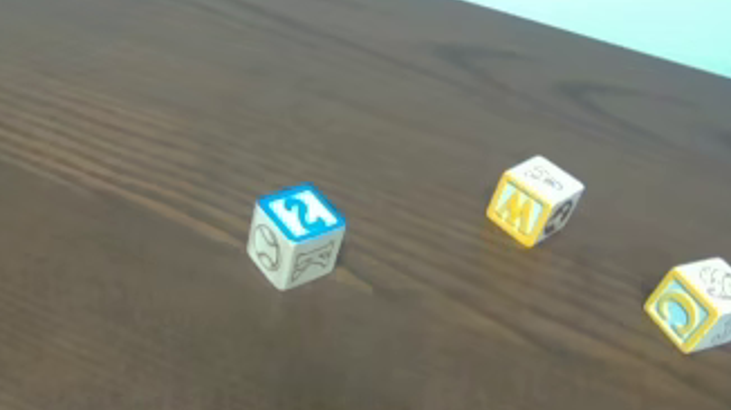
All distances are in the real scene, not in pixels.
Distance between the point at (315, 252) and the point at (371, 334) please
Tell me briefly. Best guess: 4.2 cm.
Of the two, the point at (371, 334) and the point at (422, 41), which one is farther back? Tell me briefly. The point at (422, 41) sits farther back.
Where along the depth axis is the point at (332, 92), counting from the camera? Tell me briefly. 44.8 cm.
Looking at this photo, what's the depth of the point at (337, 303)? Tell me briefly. 31.7 cm or so.
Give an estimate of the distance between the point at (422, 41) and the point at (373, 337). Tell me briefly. approx 28.1 cm
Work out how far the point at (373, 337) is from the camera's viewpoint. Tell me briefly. 30.9 cm from the camera.
